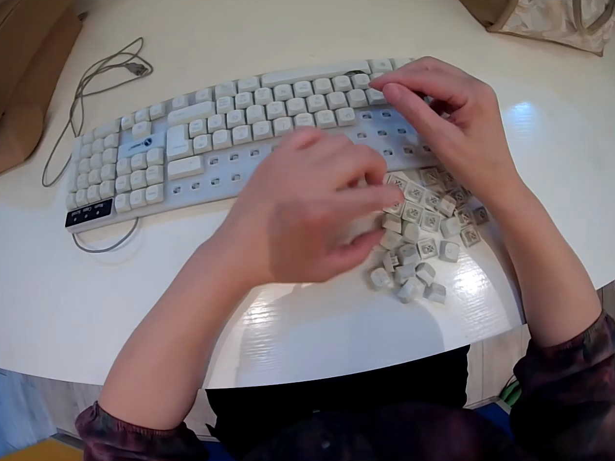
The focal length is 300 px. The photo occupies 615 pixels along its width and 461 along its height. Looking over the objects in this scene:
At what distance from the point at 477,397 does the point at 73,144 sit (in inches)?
52.02

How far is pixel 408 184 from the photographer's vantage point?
0.837ft

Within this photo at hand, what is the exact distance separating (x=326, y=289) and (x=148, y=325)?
15.0 cm

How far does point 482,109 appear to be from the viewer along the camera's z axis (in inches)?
6.29

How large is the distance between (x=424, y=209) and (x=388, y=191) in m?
0.073

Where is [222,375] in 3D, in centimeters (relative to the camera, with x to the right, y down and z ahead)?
(-7.5, 13.1, 23.9)

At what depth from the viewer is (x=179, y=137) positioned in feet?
0.836

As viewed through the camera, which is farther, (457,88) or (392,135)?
(392,135)

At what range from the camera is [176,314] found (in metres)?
0.198

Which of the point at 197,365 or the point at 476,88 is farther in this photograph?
the point at 197,365

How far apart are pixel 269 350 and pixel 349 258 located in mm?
109

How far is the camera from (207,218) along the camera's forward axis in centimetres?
26.8

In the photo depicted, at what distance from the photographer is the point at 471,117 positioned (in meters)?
0.163

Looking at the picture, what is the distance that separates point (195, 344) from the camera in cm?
19.9

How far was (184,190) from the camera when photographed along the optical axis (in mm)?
253

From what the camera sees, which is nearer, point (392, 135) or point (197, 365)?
point (197, 365)

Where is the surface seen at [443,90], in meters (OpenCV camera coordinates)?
(0.092, -0.093, 0.169)

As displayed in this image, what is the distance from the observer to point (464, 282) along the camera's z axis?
242 millimetres

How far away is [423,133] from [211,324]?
200mm

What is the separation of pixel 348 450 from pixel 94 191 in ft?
1.208

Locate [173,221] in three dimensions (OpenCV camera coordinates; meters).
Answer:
(-0.127, -0.009, 0.266)
